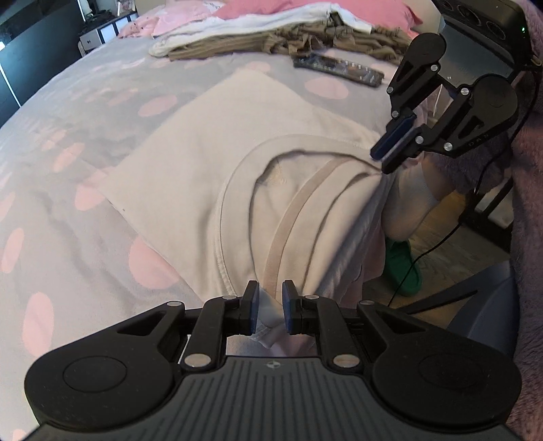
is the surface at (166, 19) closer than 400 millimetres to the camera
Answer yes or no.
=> no
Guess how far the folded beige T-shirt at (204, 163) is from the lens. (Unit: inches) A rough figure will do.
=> 9 inches
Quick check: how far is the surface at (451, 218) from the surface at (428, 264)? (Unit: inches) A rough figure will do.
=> 9 inches
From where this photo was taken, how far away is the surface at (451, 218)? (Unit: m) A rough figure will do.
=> 0.78 metres
